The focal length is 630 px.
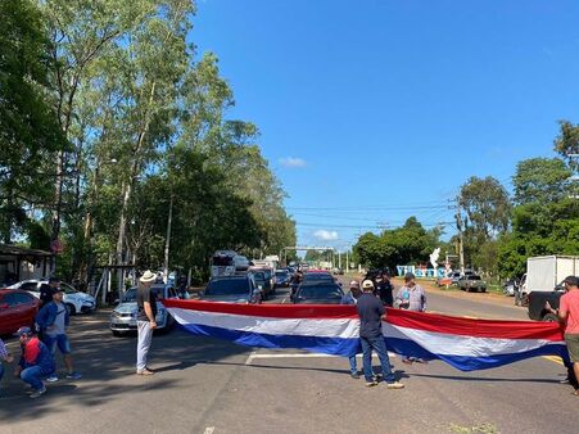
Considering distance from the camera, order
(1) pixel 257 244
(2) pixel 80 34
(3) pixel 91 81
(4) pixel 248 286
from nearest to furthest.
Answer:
(4) pixel 248 286
(2) pixel 80 34
(3) pixel 91 81
(1) pixel 257 244

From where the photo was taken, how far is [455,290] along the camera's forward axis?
59209mm

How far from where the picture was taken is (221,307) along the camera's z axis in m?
12.4

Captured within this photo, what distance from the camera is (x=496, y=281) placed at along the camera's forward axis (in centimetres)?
7822

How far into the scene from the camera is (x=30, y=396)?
924 centimetres

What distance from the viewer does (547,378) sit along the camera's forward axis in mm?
10879

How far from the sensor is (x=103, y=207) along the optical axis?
1348 inches

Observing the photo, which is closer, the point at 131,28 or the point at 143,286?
the point at 143,286

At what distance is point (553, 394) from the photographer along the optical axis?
30.7ft

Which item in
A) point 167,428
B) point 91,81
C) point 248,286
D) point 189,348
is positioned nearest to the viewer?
point 167,428

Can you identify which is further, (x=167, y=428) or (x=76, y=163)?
(x=76, y=163)

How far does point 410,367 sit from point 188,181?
3094 centimetres

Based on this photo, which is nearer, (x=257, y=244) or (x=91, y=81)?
(x=91, y=81)

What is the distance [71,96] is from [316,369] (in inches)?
980

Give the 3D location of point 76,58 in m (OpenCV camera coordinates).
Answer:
(-11.02, -8.19, 32.67)

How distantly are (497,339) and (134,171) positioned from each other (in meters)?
29.7

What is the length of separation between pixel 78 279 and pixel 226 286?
19.2 m

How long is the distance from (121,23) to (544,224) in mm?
39829

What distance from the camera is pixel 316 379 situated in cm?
1051

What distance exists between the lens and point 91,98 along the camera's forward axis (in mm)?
39092

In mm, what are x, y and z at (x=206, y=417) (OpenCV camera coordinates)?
(-1023, 2461, 7760)

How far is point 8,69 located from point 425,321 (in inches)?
635

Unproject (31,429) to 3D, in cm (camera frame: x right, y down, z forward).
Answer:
(-299, 246, 732)
